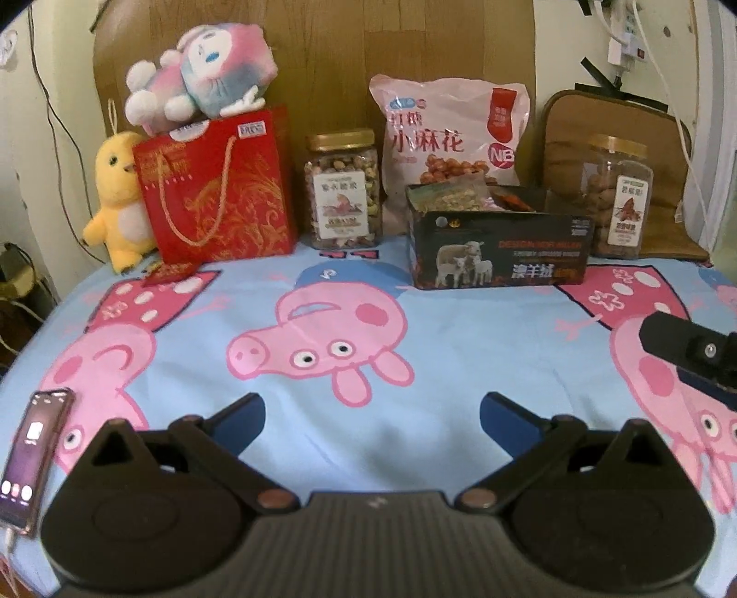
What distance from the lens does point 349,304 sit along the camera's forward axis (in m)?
0.33

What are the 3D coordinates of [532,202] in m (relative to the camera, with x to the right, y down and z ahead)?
(0.207, -0.152, 0.407)

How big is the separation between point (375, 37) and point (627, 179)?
0.40 m

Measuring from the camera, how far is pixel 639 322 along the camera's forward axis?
0.28 metres

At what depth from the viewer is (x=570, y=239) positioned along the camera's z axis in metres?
0.31

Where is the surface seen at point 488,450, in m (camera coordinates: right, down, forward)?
(0.069, 0.083, 0.193)

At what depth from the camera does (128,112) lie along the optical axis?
0.29 m

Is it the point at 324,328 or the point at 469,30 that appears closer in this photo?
the point at 324,328

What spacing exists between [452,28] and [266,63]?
268 mm

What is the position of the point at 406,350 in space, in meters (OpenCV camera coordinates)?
(0.023, 0.027, 0.272)

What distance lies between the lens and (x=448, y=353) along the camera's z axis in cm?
26.7

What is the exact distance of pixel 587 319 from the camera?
0.29m

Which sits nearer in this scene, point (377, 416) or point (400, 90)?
point (377, 416)

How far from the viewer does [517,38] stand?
355 mm

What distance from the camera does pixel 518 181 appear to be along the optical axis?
17.32 inches

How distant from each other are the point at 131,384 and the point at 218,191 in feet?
0.84

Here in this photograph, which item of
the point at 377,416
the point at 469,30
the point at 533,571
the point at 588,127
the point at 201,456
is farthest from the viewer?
the point at 588,127

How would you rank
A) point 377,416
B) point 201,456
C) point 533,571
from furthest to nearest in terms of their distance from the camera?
point 377,416 > point 201,456 > point 533,571

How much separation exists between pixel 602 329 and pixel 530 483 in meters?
0.28

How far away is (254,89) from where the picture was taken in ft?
1.08

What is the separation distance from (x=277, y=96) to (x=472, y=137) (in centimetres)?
29.0

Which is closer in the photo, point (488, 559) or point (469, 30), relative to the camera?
point (488, 559)

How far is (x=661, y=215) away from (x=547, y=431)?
26.87 inches
